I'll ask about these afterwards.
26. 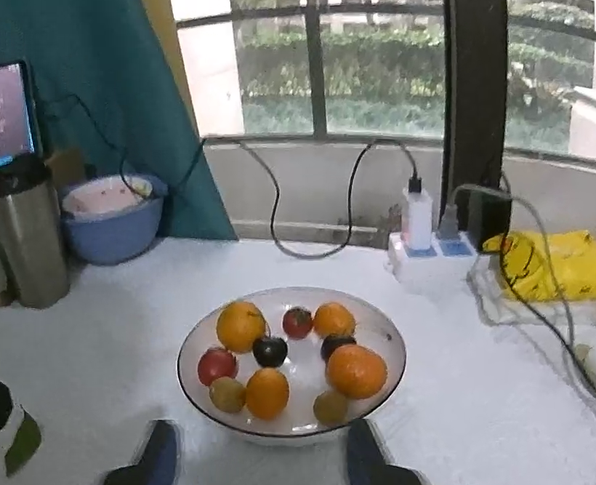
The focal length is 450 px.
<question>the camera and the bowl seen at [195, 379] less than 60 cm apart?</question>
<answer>yes</answer>
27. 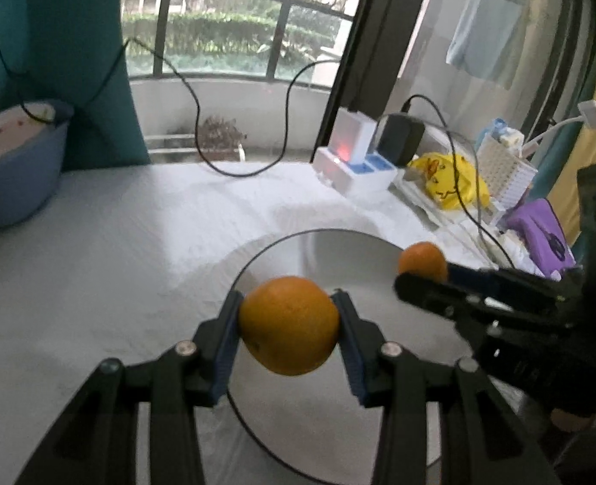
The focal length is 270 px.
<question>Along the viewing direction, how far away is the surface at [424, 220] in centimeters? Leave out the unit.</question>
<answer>30.0</answer>
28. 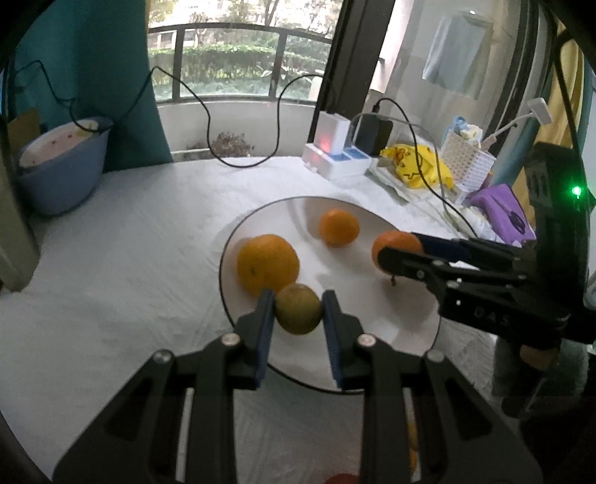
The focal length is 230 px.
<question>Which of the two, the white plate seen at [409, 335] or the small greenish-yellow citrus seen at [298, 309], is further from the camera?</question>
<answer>white plate</answer>
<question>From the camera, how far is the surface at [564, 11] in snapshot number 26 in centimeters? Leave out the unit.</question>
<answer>150.7</answer>
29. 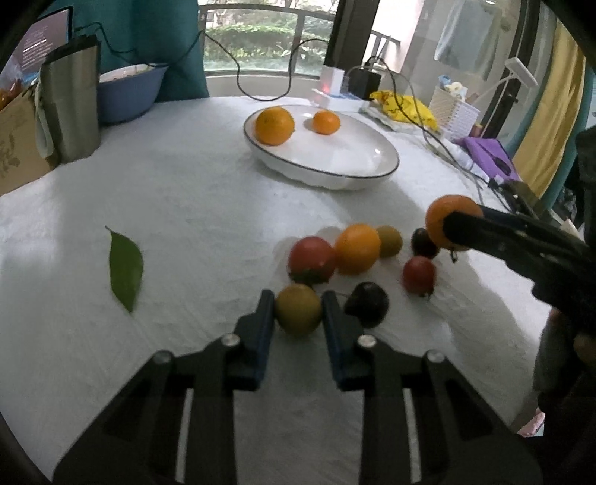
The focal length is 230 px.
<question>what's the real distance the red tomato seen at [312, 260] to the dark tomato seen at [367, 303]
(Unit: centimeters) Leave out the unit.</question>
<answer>4.0</answer>
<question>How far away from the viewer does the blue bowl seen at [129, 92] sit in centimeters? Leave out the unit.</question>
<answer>20.5</answer>
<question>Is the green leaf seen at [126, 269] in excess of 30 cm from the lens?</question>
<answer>no</answer>
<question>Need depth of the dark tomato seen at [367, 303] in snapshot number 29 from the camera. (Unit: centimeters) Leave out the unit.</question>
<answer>12.0</answer>
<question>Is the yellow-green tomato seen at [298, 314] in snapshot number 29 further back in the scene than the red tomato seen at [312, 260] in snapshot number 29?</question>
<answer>no</answer>
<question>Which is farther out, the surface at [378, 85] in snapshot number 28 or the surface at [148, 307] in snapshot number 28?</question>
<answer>surface at [378, 85] in snapshot number 28</answer>
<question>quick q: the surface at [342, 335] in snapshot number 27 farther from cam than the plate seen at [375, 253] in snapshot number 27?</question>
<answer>no</answer>
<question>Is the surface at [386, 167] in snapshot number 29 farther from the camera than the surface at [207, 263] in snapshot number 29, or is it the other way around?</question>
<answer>surface at [386, 167] in snapshot number 29</answer>
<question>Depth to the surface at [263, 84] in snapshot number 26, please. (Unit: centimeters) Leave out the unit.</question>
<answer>198.9</answer>
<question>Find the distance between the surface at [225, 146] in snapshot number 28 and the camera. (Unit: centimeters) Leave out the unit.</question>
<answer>151.4</answer>
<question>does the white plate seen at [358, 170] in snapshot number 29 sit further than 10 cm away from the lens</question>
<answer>yes</answer>
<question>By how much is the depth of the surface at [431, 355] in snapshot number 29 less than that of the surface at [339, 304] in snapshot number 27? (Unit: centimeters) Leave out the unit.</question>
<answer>4.5</answer>
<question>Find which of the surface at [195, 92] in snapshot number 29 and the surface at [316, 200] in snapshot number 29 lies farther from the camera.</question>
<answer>surface at [195, 92] in snapshot number 29</answer>
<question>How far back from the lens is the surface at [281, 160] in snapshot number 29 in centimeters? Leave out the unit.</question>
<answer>17.8</answer>
